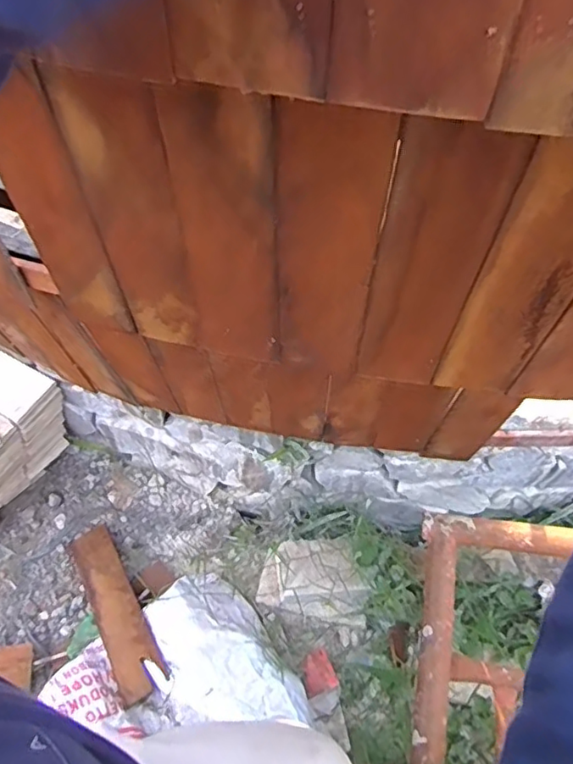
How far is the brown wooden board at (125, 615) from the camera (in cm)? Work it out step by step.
Endpoints: (90, 529), (148, 697)
Physical size ~ 32.4 cm
Apparent size = sqrt((148 - 90)**2 + (697 - 529)**2) = 178 px
Focal length ~ 580 px
Distance from the camera = focal length * physical size / apparent size = 580 * 32.4 / 178 = 105.6 cm
